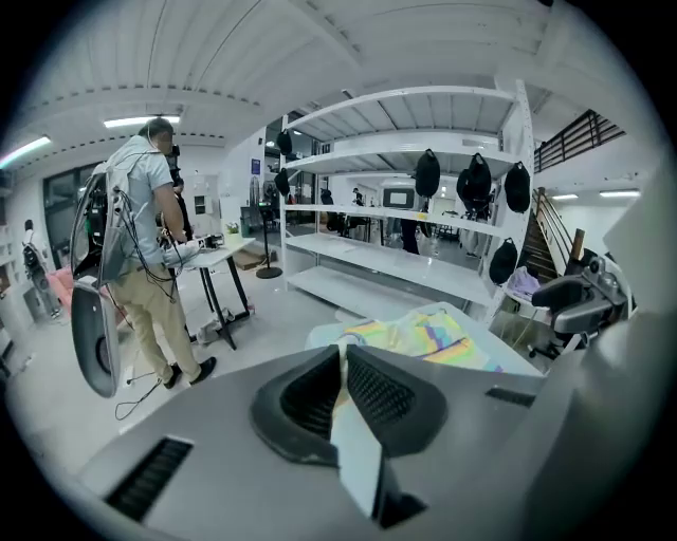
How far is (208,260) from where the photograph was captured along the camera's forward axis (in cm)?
74.1

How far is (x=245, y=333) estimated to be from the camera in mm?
1216

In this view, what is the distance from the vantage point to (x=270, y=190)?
14.344ft

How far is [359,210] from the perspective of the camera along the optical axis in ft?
3.617

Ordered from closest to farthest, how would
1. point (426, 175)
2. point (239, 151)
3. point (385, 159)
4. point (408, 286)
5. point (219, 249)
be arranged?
point (426, 175) → point (219, 249) → point (385, 159) → point (408, 286) → point (239, 151)

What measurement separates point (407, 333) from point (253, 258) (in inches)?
112.28

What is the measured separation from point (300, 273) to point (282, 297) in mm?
395

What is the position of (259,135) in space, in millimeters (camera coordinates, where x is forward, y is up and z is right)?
(3511, 3888, -2301)

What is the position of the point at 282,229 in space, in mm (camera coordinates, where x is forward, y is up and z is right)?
(1660, 437, -615)

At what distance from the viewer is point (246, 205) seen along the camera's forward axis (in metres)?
3.819

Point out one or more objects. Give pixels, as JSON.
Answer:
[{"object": "person", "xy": [144, 243]}]

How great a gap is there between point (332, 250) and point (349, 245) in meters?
0.262

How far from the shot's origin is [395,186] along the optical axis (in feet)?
3.485

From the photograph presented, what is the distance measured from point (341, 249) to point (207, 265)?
1008 mm

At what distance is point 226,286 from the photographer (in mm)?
1897

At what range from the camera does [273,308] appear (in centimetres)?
158.8

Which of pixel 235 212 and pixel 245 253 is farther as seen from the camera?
pixel 235 212

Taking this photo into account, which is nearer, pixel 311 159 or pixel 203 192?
pixel 311 159
